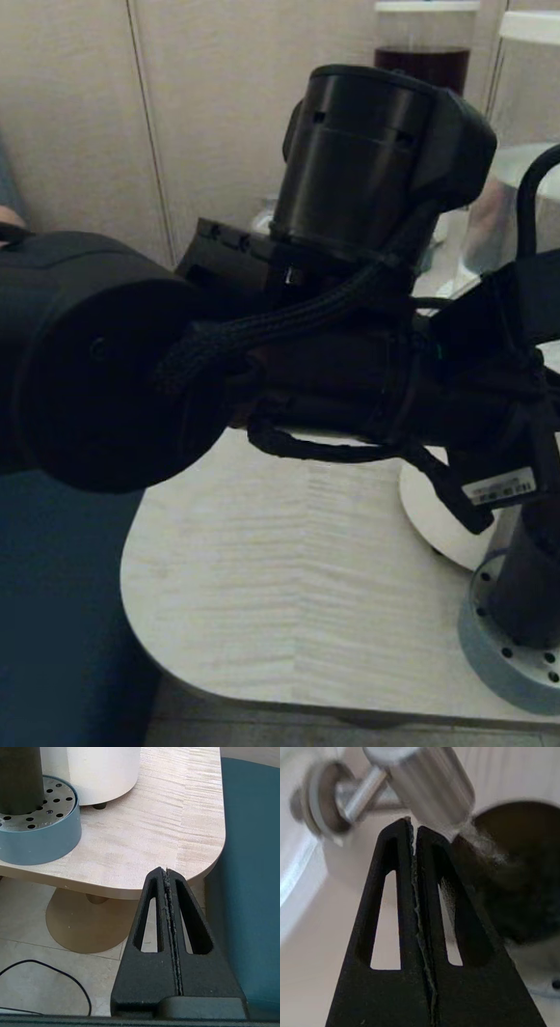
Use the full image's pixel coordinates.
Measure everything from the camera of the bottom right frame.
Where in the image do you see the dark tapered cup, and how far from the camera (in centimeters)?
[537, 876], 22.4 centimeters

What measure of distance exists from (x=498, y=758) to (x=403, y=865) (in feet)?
1.153

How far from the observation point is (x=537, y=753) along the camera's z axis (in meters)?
0.409

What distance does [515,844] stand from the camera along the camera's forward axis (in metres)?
0.231

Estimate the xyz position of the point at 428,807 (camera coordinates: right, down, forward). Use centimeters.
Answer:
(0.3, -2.9, 16.0)

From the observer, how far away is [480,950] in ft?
0.304

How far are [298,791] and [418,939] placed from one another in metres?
0.111

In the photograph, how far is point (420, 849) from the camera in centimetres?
11.1

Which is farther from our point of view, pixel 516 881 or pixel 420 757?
pixel 516 881

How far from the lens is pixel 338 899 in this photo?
182 millimetres

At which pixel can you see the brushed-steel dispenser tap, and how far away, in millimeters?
(417, 763), 139 millimeters

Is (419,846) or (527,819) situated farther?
(527,819)

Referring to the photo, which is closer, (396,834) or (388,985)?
(388,985)

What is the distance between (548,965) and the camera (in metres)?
0.271

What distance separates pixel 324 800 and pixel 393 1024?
120 millimetres

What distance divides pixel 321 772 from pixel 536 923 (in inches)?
4.70

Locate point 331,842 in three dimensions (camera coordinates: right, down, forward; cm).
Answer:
(-3.7, -1.9, 18.2)

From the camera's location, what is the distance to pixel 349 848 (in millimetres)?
192

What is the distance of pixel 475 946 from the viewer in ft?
0.311
